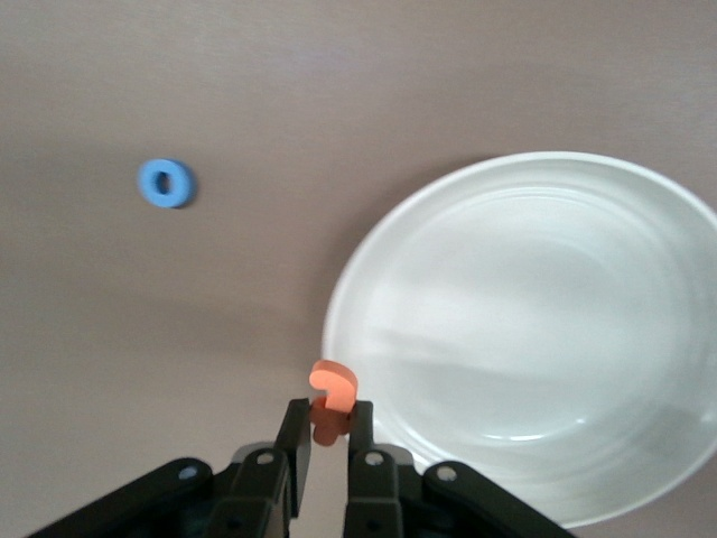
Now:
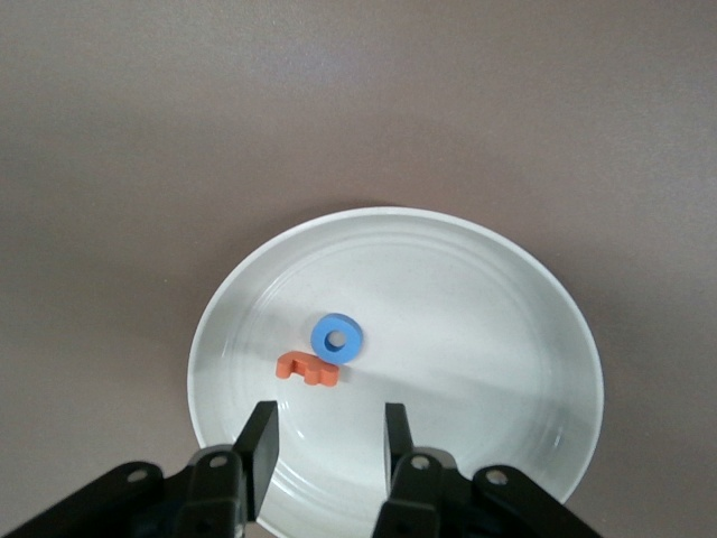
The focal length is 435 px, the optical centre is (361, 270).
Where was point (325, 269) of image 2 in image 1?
[448, 231]
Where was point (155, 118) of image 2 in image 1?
[263, 103]
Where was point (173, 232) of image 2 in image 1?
[287, 215]
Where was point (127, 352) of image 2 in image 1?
[248, 342]
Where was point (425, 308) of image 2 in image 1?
[551, 258]
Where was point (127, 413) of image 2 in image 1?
[252, 403]
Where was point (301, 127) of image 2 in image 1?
[411, 91]
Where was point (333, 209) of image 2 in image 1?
[449, 169]
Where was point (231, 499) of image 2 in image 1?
on the gripper
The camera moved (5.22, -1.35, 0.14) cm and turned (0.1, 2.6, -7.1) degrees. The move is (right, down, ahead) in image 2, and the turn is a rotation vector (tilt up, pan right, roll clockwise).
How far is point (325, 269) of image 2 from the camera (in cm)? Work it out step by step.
In image 1: (448, 231)
Lens distortion: small
Corrected for the turn = (448, 231) rotated by (-0.1, -2.6, 7.1) degrees = (432, 242)
Disparity in x = 432 - 325 = 107 px
Pixels from centre = 432 - 361 = 71 px
Depth = (focal length * move right - pixels from centre * move ahead) / disparity = (435 * 5.22 - 71 * 0.14) / 107 = (2270.7 - 9.94) / 107 = 2260.76 / 107 = 21.1 cm
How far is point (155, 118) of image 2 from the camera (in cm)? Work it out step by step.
In image 1: (263, 103)
Lens distortion: small
Corrected for the turn = (263, 103) rotated by (-0.1, -2.6, 7.1) degrees = (264, 90)
Disparity in x = 264 - 155 = 109 px
Pixels from centre = 264 - 361 = -97 px
Depth = (focal length * move right - pixels from centre * move ahead) / disparity = (435 * 5.22 - (-97) * 0.14) / 109 = (2270.7 - (-13.58)) / 109 = 2284.28 / 109 = 21.0 cm
